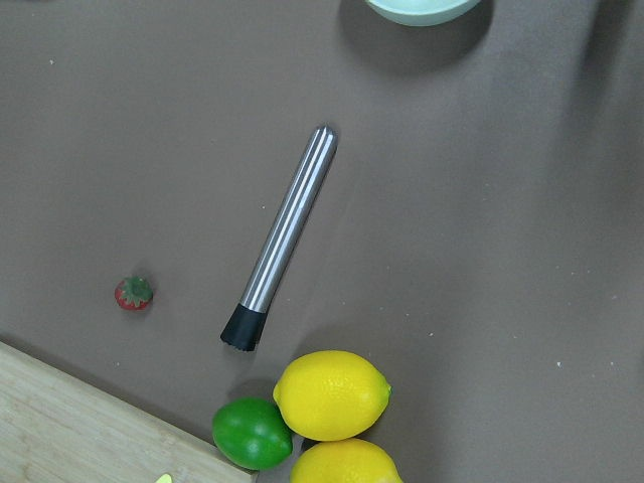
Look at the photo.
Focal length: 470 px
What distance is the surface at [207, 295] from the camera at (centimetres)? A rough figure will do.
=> ~43 centimetres
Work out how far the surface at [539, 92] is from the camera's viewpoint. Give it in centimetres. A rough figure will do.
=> ~38 centimetres
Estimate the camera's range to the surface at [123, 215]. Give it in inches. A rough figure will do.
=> ~18 inches
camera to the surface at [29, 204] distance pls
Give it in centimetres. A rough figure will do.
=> ~50 centimetres
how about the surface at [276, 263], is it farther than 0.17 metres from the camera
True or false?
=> True
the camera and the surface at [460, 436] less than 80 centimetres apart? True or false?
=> True
